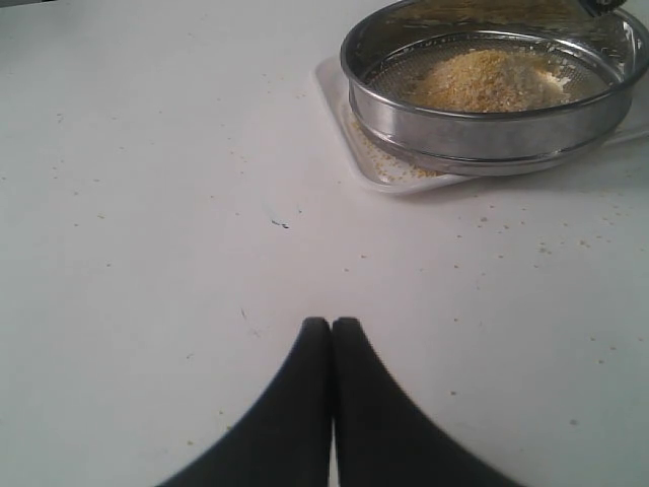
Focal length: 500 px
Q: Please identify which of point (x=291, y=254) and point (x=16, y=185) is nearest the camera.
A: point (x=291, y=254)
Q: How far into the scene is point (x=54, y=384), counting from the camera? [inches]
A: 10.1 in
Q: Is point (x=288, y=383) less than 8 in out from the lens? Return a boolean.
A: true
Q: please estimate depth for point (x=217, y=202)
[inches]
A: 13.8 in
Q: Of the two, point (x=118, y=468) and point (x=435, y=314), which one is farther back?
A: point (x=435, y=314)
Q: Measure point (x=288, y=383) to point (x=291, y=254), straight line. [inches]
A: 8.7 in
